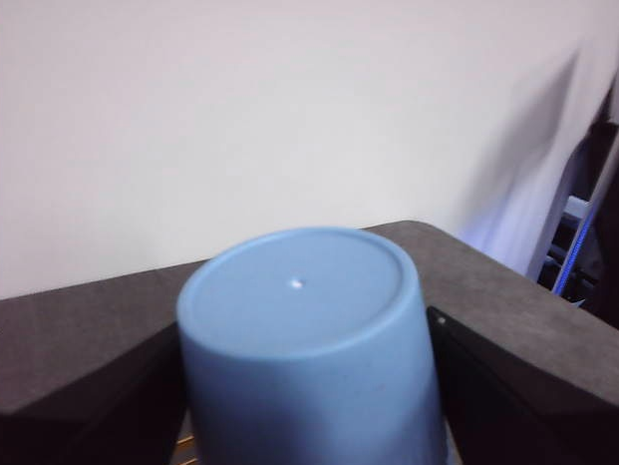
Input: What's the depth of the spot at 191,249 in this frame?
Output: 691 millimeters.
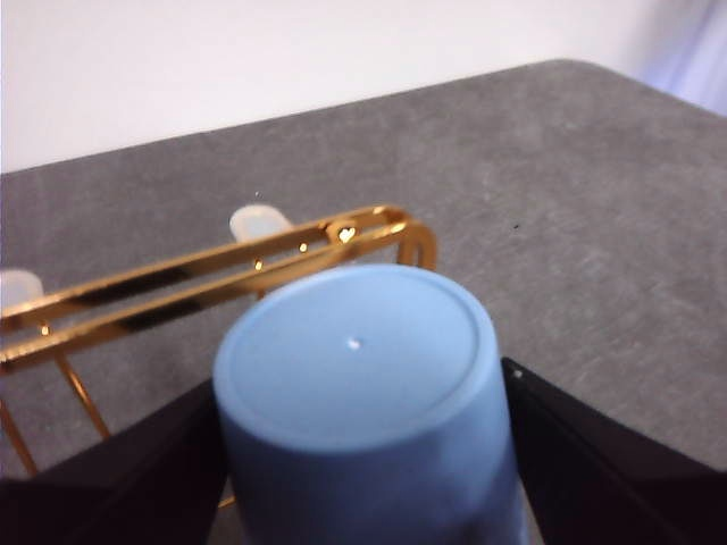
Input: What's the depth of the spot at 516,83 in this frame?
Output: 680 millimeters.
